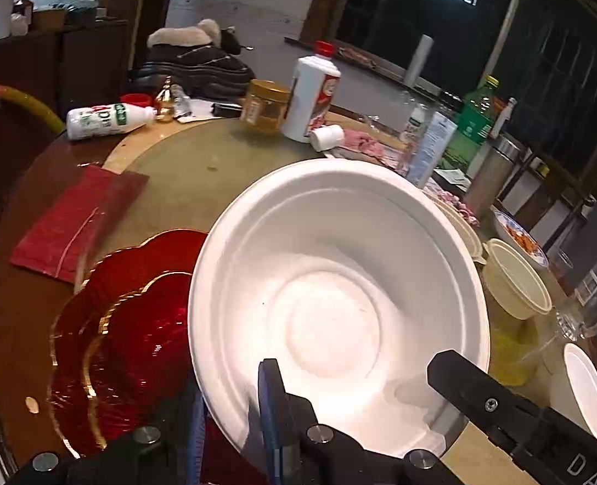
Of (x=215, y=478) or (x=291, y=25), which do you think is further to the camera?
(x=291, y=25)

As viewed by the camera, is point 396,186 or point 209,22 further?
point 209,22

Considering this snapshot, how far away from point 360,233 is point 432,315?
5.4 centimetres

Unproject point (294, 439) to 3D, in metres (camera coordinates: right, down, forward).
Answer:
(0.001, 0.048, 0.074)

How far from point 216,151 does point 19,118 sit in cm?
87.0

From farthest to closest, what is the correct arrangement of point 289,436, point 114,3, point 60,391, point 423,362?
point 114,3 → point 423,362 → point 60,391 → point 289,436

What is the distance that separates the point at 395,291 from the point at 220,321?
96mm

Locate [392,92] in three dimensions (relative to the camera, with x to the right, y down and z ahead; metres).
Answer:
(0.511, -0.773, 1.587)

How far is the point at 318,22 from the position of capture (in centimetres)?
145.6

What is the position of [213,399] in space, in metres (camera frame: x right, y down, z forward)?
(-0.024, 0.047, 0.091)

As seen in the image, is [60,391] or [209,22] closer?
[60,391]

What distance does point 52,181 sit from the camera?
0.333 m

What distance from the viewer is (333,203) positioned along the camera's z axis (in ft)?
0.495

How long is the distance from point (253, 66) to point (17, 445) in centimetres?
186.7

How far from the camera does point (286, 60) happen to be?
160.4cm

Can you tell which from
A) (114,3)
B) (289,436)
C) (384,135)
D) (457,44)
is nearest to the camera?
(289,436)

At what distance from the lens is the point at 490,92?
28.61 inches

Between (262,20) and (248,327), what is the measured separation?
6.025 feet

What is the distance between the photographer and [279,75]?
1.655 meters

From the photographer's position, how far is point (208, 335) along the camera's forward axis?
0.322ft

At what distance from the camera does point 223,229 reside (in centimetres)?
11.3

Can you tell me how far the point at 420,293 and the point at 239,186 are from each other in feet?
1.079

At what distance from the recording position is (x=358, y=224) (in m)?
0.160
